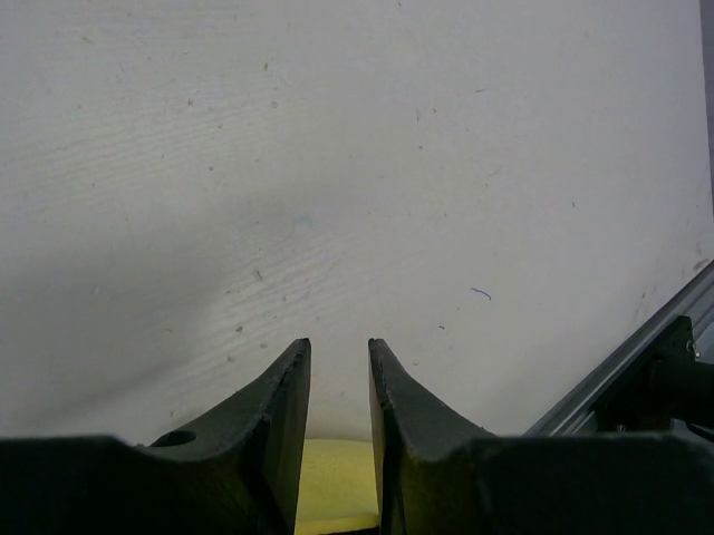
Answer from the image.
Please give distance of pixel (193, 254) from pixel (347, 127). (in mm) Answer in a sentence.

Pixel (193, 254) and pixel (347, 127) sit about 111 millimeters from each other.

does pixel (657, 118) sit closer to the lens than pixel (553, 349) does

No

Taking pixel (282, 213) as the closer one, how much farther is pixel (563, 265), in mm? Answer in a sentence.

Seen from the camera, pixel (563, 265) lies further off than pixel (282, 213) by about 147 millimeters.

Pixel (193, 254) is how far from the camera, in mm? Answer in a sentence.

Looking through the camera, pixel (193, 254) is about 205 millimeters away.

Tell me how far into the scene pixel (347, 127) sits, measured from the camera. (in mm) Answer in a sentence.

The depth of pixel (347, 127) is 246 millimeters.

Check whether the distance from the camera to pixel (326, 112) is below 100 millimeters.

No

